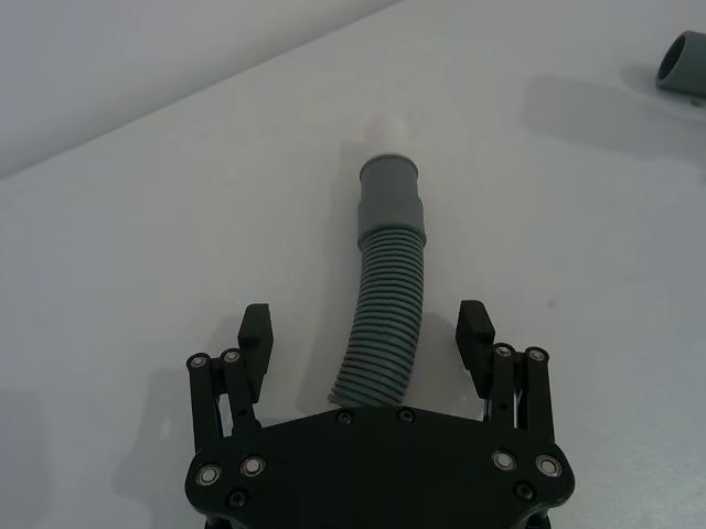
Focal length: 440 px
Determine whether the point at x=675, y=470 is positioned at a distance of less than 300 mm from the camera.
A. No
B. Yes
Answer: B
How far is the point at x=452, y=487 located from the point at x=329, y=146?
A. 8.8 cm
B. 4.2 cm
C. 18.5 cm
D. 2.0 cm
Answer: C
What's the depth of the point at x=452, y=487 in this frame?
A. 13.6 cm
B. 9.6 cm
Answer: B
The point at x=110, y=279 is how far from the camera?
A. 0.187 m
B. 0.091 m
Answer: A
